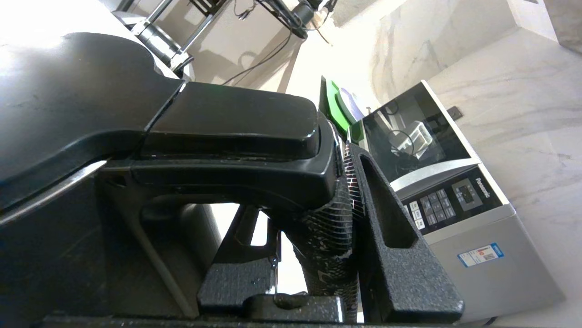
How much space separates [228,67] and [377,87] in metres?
0.78

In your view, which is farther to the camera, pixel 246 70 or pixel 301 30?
pixel 246 70

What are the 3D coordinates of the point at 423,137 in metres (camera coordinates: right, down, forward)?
(0.285, -0.064, 0.642)

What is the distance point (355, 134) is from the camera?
86.2 centimetres

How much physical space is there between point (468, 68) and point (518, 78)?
26.6 cm

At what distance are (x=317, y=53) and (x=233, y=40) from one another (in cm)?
42.4

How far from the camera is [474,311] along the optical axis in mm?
647

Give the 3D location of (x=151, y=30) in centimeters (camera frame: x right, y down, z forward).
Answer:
(-52.0, -49.7, 106.0)

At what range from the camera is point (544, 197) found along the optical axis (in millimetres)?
775

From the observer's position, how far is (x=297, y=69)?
36.39 inches

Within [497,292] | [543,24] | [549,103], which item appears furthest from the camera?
[543,24]

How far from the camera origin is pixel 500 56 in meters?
1.23

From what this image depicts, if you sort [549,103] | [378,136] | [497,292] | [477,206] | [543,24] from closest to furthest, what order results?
[477,206] → [497,292] → [378,136] → [549,103] → [543,24]

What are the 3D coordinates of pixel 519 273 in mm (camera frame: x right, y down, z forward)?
(416, 196, 538)

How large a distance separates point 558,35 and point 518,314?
1.03 metres

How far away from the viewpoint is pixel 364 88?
1.57 metres

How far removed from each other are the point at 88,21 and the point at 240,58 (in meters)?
1.13

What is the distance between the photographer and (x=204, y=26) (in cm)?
110.1

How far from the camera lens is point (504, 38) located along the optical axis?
129.6cm

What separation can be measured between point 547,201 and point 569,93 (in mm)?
411

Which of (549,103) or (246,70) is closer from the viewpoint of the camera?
(549,103)

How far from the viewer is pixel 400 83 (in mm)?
1529
